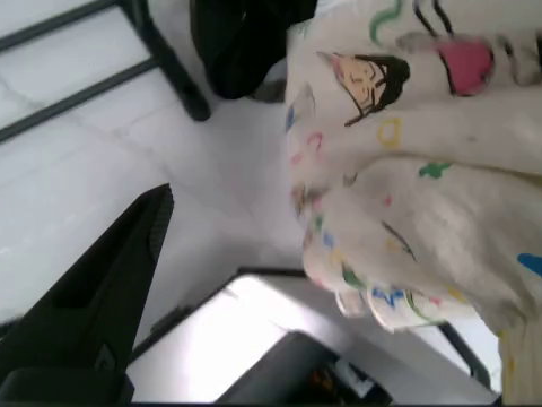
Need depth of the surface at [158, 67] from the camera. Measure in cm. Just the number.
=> 70.4
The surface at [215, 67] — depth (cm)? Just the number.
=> 35.4
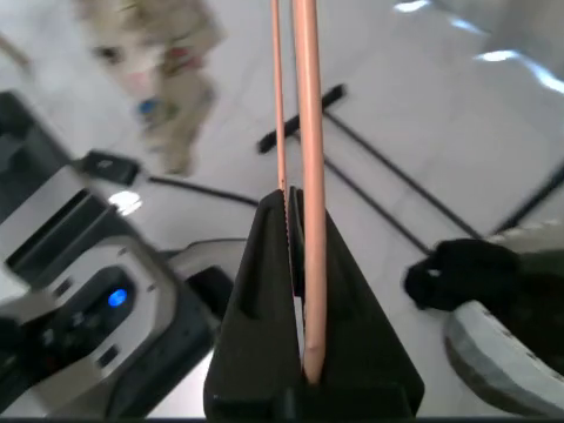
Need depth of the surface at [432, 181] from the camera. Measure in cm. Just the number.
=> 124.2
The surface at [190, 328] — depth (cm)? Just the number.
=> 41.5
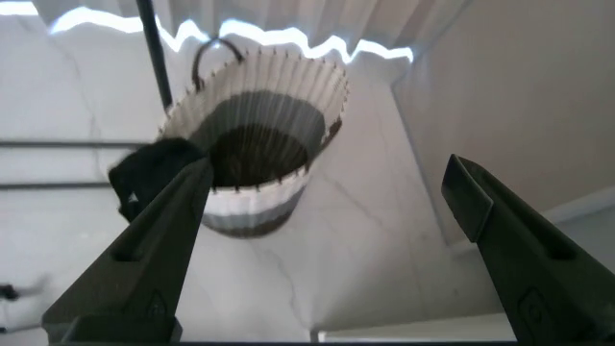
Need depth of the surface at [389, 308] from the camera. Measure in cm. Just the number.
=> 102.1
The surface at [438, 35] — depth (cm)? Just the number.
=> 127.5
